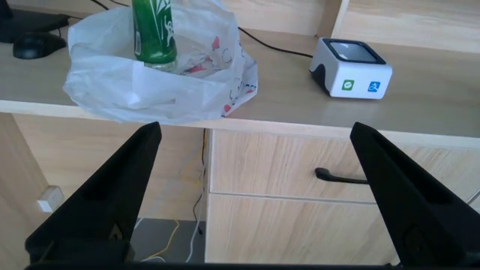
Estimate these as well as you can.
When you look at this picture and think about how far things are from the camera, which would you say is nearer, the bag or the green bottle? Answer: Of the bag and the green bottle, the lower depth value goes to the bag.
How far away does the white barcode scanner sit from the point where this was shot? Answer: The white barcode scanner sits 34.8 centimeters from the camera.
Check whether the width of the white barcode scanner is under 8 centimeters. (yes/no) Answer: No
